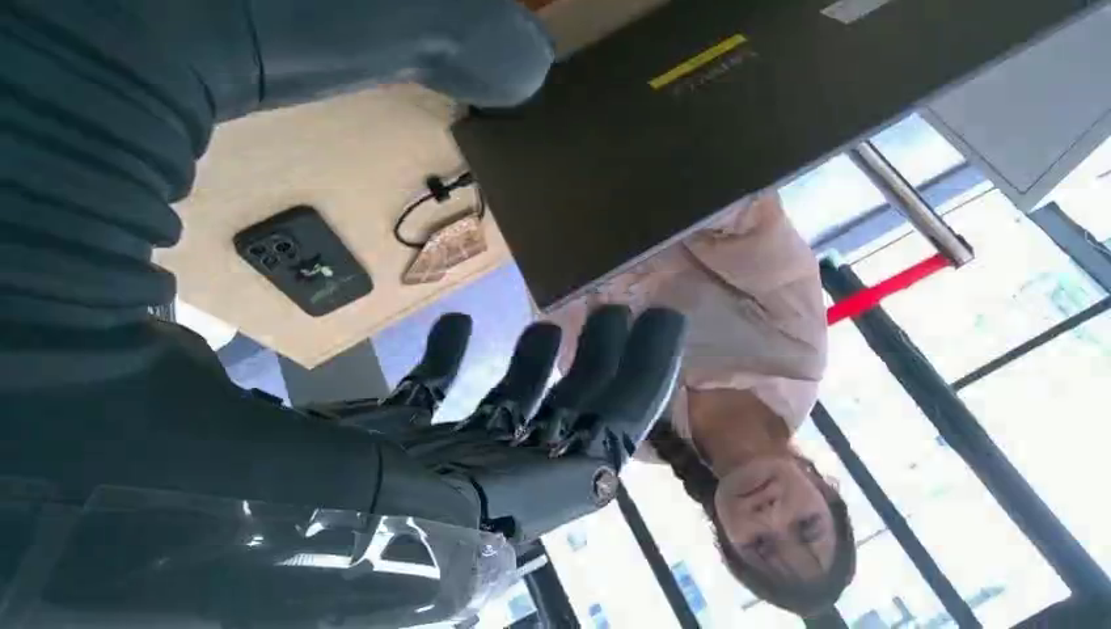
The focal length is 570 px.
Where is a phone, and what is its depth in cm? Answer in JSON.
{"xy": [300, 260], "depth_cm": 52.5}
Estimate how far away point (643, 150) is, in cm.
36.7
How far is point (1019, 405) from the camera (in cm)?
334.4
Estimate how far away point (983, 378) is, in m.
3.451
